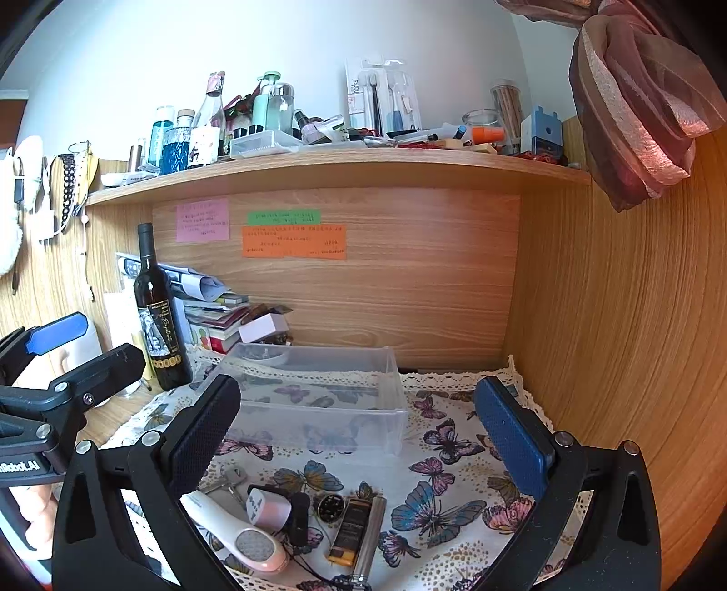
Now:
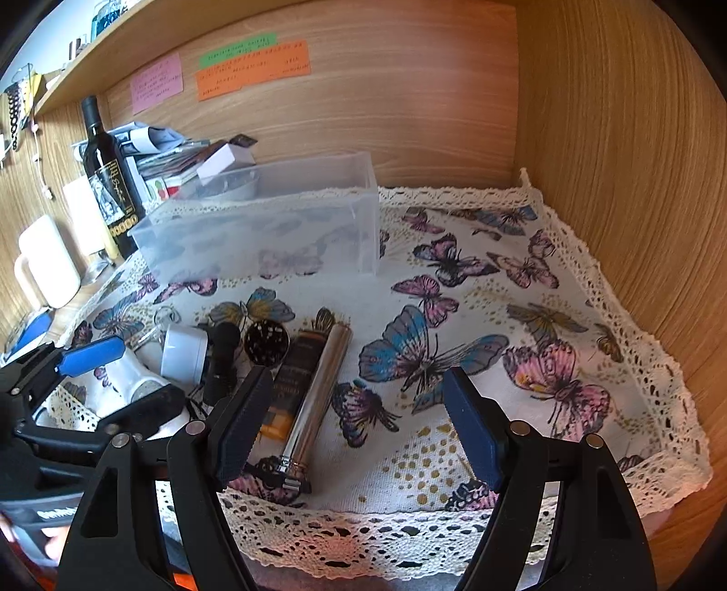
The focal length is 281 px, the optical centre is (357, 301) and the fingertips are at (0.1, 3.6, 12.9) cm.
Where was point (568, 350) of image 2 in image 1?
[527, 502]
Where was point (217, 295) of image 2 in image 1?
[275, 461]
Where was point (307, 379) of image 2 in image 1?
[362, 531]
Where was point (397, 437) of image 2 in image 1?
[420, 560]
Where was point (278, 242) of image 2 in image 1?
[318, 419]
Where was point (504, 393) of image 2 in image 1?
[482, 533]
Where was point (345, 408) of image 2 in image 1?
[385, 546]
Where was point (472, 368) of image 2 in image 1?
[462, 522]
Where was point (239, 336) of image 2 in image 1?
[309, 501]
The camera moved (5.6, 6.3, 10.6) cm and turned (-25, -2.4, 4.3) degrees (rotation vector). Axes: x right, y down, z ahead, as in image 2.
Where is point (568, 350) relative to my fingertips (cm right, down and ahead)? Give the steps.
Match in image 1: (527, 502)
Lens distortion: too large to triangulate
Depth by eye ≈ 14.7 cm
Right of the camera ≈ 14.2 cm
Down from the camera ≈ 3.3 cm
From the fingertips = (right, down, depth) − fingertips = (14.2, 3.3, 14.7) − (0.1, 3.6, 12.9) = (14.1, -0.3, 1.8) cm
Between the fingers? no
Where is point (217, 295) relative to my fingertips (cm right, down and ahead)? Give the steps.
Match in image 1: (275, 461)
Lens distortion: noticeable, but triangulation still works here
Without the rotation = (275, 461) rotated by (25, 2.4, -4.3) degrees = (304, 327)
Shift in x = 304 − 217 = 87 px
Pixels from centre = 304 − 357 = -53 px
Depth = (focal length × move right − pixels from centre × move ahead) ÷ shift = (281 × 5.6 − (-53) × 10.6) ÷ 87 = (1573.6 − (-561.8)) ÷ 87 = 2135.4 ÷ 87 = 24.5 cm
Right of the camera ≈ -13.3 cm
Down from the camera ≈ -0.6 cm
From the fingertips = (right, down, depth) − fingertips = (-13.3, -0.6, 24.5) − (0.1, 3.6, 12.9) = (-13.4, -4.2, 11.6) cm
Between the fingers? no
